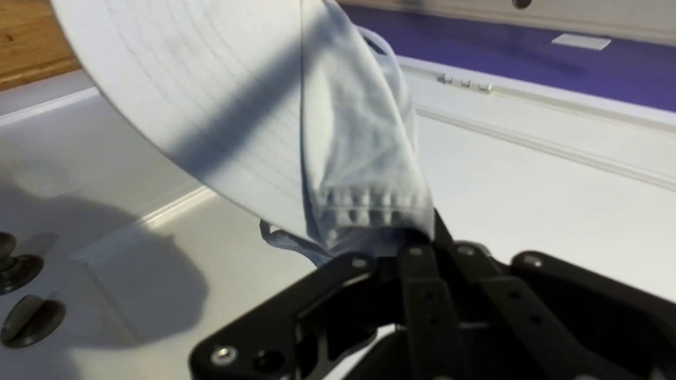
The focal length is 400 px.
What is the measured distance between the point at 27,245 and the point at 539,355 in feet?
2.217

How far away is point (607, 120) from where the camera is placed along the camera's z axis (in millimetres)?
693

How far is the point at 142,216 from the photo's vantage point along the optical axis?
594mm

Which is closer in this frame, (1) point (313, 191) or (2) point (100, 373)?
(1) point (313, 191)

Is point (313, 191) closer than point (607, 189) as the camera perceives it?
Yes

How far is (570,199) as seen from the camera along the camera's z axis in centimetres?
54.8

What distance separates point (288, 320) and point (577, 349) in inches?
2.40

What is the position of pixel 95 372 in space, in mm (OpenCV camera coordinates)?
(-241, 182, 404)

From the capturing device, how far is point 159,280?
510mm

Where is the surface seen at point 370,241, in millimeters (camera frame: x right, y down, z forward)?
(12, 20, 156)

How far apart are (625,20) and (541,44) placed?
0.708 feet

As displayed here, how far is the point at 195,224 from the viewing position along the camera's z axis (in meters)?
0.590

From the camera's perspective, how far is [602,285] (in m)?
0.108

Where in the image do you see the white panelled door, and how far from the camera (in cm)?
(565, 223), 50.7 cm

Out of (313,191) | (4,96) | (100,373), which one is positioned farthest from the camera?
(4,96)

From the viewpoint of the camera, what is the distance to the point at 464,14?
1.344m

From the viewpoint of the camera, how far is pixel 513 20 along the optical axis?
1.245 m

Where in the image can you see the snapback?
(357, 130)

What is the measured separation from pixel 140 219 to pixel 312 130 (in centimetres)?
51.3
